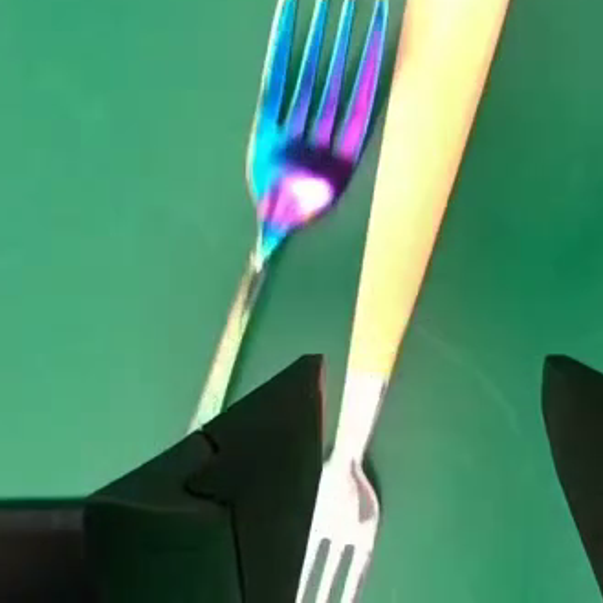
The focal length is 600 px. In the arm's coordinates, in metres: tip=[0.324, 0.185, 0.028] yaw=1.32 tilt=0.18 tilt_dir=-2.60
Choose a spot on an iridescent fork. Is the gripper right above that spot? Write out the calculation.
Iridescent fork: pixel (301, 182)
Where the gripper would land: (440, 332)
Gap right in the image ≈ -0.031 m
Gap up in the image ≈ 0.034 m
Image right, in the arm's axes = (cos(yaw), sin(yaw)) = (cos(1.32), sin(1.32)) = (0.248, 0.969)
Image up, in the arm's axes = (-sin(yaw), cos(yaw)) = (-0.969, 0.248)
Move = gap right × image right + gap up × image up = -0.031 × (0.248, 0.969) + 0.034 × (-0.969, 0.248) = (-0.041, -0.022) m
New position = tip + move = (0.324, 0.185) + (-0.041, -0.022) = (0.283, 0.163) m
Distance to move = √((-0.041)² + (-0.022)²) = 0.047 m
Lined up (within 0.02 m)? 0.047 ≥ 0.02, so no
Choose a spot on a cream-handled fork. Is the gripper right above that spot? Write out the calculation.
Cream-handled fork: pixel (402, 219)
Where the gripper would land: (440, 332)
Gap right in the image ≈ -0.009 m
Gap up in the image ≈ 0.027 m
Image right, in the arm's axes = (cos(yaw), sin(yaw)) = (cos(1.32), sin(1.32)) = (0.248, 0.969)
Image up, in the arm's axes = (-sin(yaw), cos(yaw)) = (-0.969, 0.248)
Move = gap right × image right + gap up × image up = -0.009 × (0.248, 0.969) + 0.027 × (-0.969, 0.248) = (-0.028, -0.002) m
New position = tip + move = (0.324, 0.185) + (-0.028, -0.002) = (0.296, 0.183) m
Distance to move = √((-0.028)² + (-0.002)²) = 0.028 m
Lined up (within 0.02 m)? 0.028 ≥ 0.02, so no
